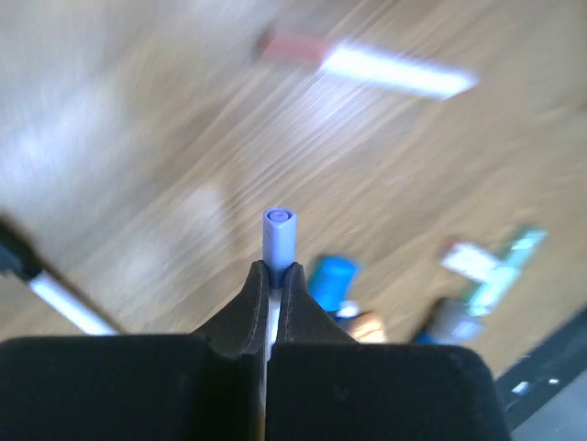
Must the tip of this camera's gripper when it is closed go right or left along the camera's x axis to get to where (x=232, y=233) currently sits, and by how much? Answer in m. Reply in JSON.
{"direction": "left", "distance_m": 0.030}

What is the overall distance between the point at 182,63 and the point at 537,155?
9.95 inches

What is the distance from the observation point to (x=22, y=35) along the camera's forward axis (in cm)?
13.8

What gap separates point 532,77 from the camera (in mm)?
231

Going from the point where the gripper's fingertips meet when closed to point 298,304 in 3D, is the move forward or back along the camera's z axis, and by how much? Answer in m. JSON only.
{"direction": "back", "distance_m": 0.052}

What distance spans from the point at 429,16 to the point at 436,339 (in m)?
0.228

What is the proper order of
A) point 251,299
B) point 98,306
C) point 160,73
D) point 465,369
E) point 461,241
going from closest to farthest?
point 465,369, point 251,299, point 160,73, point 98,306, point 461,241

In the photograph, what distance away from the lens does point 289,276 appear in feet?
0.410

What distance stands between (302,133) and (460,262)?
6.34 inches

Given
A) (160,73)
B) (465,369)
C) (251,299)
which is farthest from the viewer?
(160,73)

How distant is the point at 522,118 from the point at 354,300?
17.1cm

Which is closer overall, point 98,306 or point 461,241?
point 98,306

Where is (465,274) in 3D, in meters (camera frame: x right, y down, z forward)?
(0.139, 0.040, 0.293)

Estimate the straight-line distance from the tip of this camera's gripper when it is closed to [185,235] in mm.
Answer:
73

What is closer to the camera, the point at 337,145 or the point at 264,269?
the point at 264,269

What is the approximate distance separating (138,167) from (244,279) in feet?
0.296

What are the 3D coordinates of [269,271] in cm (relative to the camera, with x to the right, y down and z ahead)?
(-1.0, 1.7, 13.3)

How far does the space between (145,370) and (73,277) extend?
0.185 m

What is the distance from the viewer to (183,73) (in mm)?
163

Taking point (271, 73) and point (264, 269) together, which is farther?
point (271, 73)

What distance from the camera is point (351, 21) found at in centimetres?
17.8

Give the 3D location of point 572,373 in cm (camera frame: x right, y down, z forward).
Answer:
(35.2, 18.9, 45.2)

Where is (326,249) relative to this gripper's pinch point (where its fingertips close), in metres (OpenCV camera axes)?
(0.026, -0.003, 0.084)

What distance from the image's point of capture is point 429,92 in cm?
21.0

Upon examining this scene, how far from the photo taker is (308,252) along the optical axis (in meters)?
0.229

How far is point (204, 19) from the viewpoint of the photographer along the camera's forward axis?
157mm

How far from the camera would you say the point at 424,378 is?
0.102ft
